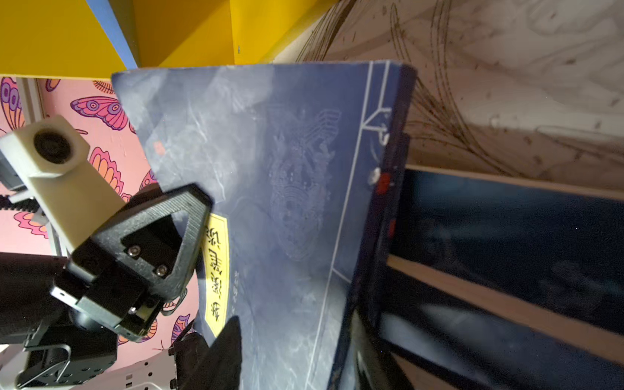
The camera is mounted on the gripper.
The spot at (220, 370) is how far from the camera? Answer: It's 6.9 cm away.
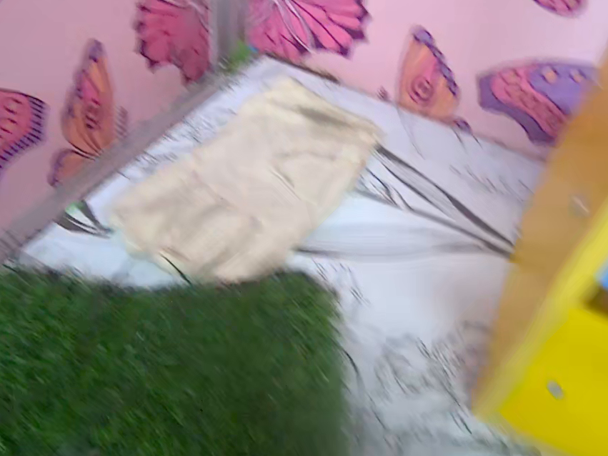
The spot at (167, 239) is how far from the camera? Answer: It's 34.4 cm away.
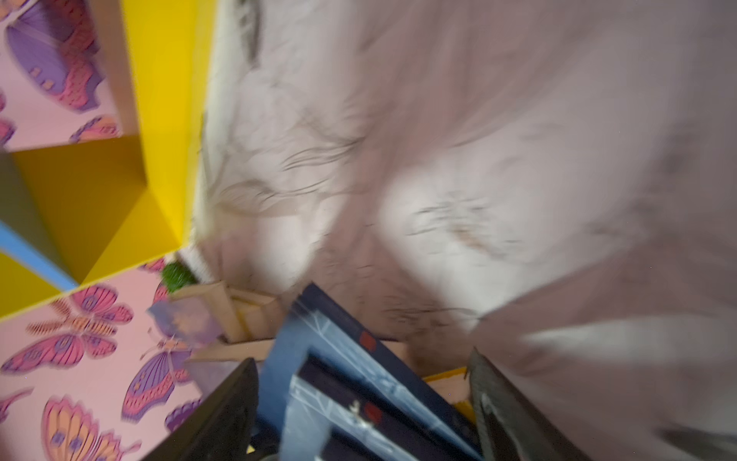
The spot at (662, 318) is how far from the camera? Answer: It's 6.3 cm away.
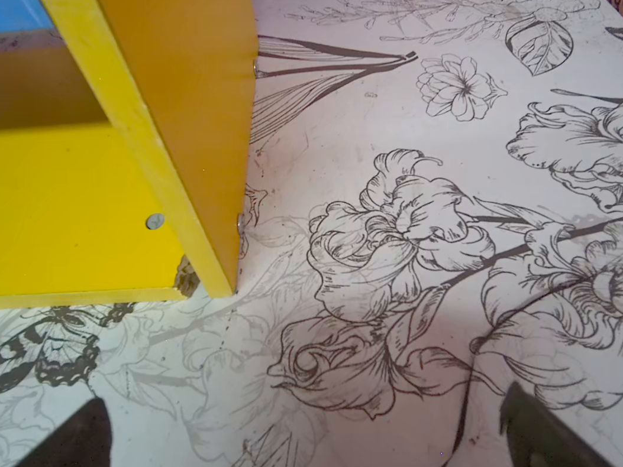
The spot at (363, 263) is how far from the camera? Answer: It's 20.0 cm away.
